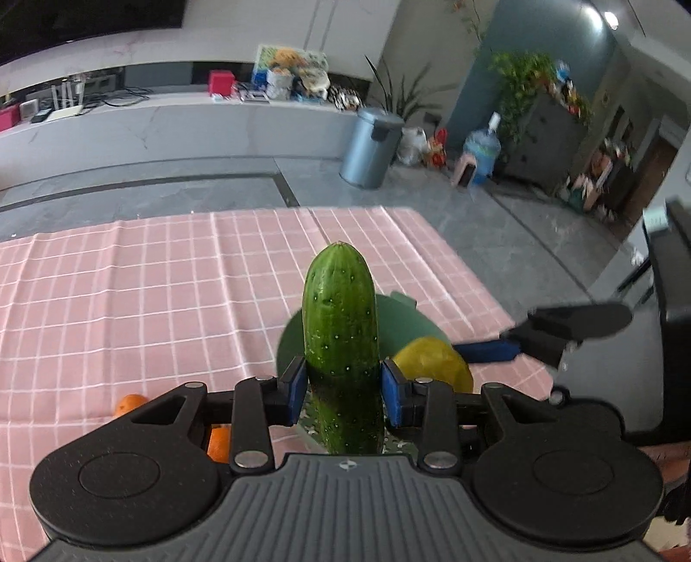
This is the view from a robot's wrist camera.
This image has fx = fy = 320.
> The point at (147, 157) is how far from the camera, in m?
1.285
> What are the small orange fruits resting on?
They are resting on a pink checked cloth.
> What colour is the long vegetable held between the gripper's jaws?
Green
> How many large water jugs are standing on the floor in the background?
One
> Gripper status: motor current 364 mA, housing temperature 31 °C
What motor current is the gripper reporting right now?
The gripper is reporting a motor current of 364 mA.
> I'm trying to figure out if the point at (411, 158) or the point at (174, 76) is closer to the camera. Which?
point at (174, 76)
